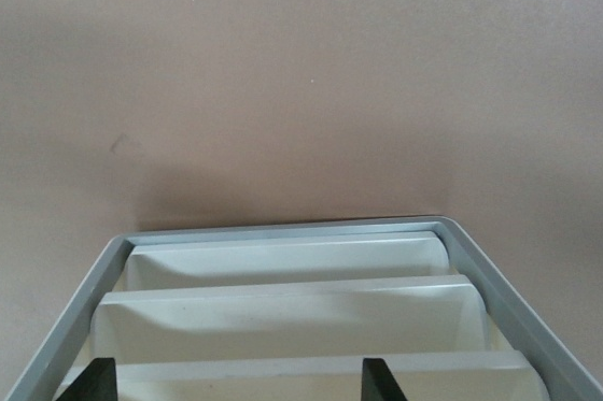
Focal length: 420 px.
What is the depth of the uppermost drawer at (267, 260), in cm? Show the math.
Physical size: about 25.2 cm
Endpoints: (126, 268), (445, 252)
Apparent size = sqrt((445 - 126)^2 + (268 - 252)^2) = 319 px
Distance = focal length * physical size / apparent size = 420 * 25.2 / 319 = 33.2 cm
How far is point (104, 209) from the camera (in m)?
0.356
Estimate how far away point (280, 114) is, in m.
0.312
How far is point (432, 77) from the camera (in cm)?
29.6
